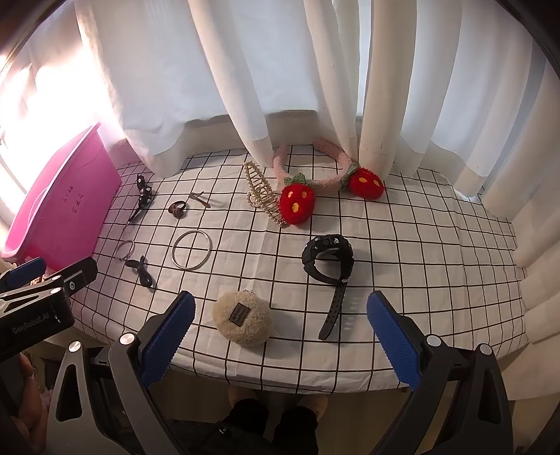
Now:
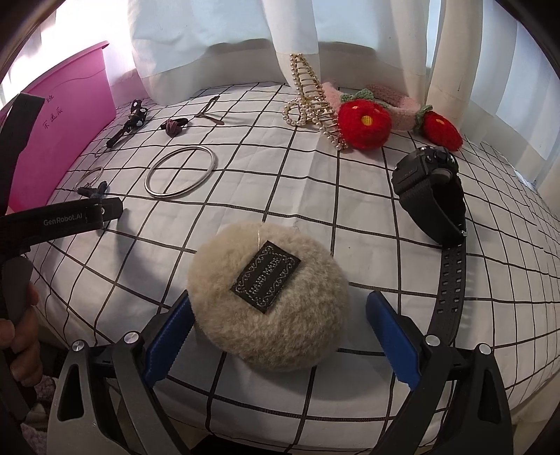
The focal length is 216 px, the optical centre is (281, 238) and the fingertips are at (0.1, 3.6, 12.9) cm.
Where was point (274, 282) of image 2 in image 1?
[241, 316]
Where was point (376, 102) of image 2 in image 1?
[306, 183]
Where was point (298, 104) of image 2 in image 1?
[253, 196]
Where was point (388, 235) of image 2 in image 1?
[302, 282]
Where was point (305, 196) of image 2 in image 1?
[258, 265]
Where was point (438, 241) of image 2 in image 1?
[332, 283]
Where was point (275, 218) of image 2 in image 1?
[245, 280]
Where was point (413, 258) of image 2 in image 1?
[316, 293]
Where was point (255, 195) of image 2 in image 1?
[234, 267]
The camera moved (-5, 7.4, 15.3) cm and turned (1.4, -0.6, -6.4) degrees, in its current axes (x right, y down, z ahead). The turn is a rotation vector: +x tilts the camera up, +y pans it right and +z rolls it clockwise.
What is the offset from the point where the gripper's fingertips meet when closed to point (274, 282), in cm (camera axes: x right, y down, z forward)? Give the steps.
Match in image 1: (241, 316)
Lens distortion: too large to triangulate
Depth by eye ≈ 7.8 cm
Right of the camera = (x - centre x) * depth / focal length = (274 - 281) * 7.8 / 216 = -0.3 cm
Down from the camera = (y - centre y) * depth / focal length = (282 - 238) * 7.8 / 216 = 1.6 cm
Offset = (right, down, depth) - fingertips = (-0.3, 1.6, 7.8) - (0.1, 3.6, 12.9) = (-0.4, -2.0, -5.1) cm
Between the fingers? no
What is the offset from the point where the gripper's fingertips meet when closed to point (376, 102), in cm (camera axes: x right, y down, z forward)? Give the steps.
Match in image 1: (306, 183)
Lens distortion: too large to triangulate
Depth by eye ≈ 18.5 cm
Right of the camera ≈ 10.4 cm
Down from the camera ≈ -14.9 cm
Offset = (right, down, depth) - fingertips = (10.4, -14.9, 18.5) - (0.1, 3.6, 12.9) = (10.3, -18.5, 5.6) cm
Between the fingers? no
